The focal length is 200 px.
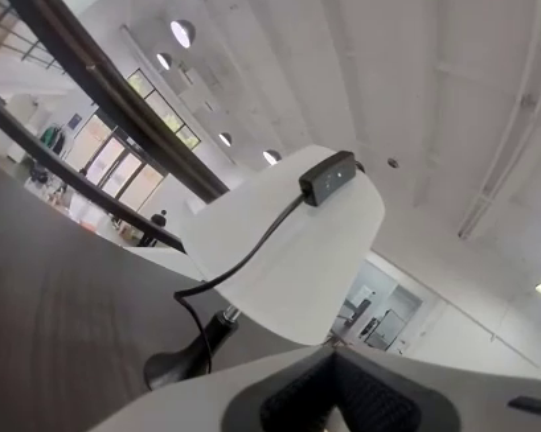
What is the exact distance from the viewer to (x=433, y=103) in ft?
6.30

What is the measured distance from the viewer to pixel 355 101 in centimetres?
310.5

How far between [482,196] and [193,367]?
3.56m

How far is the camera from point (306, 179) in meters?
0.15

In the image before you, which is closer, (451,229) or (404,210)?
(451,229)

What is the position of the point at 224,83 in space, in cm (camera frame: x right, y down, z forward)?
(-129.2, -337.9, 491.1)

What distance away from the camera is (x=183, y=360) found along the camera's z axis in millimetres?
220

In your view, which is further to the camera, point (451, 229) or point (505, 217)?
point (451, 229)

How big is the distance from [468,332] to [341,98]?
4823 millimetres

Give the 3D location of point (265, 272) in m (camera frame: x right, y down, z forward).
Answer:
(-0.005, 0.043, 0.150)

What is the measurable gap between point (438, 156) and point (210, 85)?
5.42 m

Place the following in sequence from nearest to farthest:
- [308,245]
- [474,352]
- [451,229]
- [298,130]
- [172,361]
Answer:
[308,245] → [172,361] → [474,352] → [451,229] → [298,130]

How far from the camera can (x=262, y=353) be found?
1.501 feet

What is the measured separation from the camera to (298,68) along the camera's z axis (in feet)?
11.19

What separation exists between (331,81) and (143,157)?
214.89 inches

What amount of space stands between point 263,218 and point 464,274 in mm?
4295

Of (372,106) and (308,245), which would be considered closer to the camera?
(308,245)

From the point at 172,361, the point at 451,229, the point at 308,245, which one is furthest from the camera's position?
the point at 451,229

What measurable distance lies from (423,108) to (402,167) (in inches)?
56.06

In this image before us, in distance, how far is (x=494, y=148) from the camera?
150.0 centimetres

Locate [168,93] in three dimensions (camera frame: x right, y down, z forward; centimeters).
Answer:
(-281.3, -330.0, 504.8)

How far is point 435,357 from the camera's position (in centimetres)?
208.6

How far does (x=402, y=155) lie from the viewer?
305.5cm
